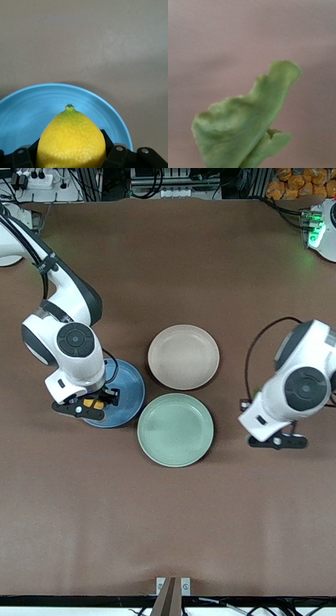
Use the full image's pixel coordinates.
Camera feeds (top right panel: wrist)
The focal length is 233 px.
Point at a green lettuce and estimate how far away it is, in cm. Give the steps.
Position in the image: (239, 128)
Edge pixels: (237, 96), (276, 153)
Apparent size = sqrt((276 - 237)^2 + (153 - 96)^2) = 69 px
True size: about 3.9 cm
Distance = focal length * true size / apparent size = 233 * 3.9 / 69 = 13.2 cm
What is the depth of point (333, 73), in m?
0.23
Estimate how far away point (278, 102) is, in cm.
12.5
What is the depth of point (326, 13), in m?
0.21
